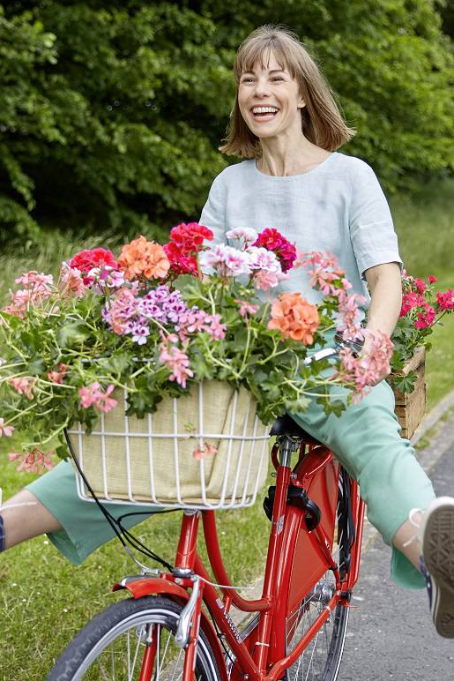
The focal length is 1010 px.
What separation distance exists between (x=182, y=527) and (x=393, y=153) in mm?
14491

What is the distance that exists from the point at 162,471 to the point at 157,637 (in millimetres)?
386

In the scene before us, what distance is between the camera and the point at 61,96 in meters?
10.7

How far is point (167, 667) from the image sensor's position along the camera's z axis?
2.20 metres

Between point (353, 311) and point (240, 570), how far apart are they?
95.5 inches

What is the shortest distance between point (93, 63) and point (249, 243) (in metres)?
9.71

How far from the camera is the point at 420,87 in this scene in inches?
601

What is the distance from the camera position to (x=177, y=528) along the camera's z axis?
4837 mm

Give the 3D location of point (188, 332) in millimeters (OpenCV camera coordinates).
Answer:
(-76, -16, 1968)

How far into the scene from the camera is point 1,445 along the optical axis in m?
6.44

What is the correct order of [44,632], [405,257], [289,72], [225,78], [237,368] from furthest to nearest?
[405,257]
[225,78]
[44,632]
[289,72]
[237,368]

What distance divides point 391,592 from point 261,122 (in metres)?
2.57

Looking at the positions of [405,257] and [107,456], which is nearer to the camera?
[107,456]

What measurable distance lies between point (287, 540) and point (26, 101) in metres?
8.03

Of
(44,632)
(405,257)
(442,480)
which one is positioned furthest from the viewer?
(405,257)

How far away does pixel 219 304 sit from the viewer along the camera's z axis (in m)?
2.03

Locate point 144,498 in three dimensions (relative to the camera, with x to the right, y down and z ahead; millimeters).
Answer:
(-166, 317, 2012)

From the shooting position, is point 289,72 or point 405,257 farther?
point 405,257

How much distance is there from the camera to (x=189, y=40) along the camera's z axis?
1275 cm

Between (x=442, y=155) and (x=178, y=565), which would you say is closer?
(x=178, y=565)

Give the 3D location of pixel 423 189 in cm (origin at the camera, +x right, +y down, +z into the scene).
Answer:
(526, -404, 2700)

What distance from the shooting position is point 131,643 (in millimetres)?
2121

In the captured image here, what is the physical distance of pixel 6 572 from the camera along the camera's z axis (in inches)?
168
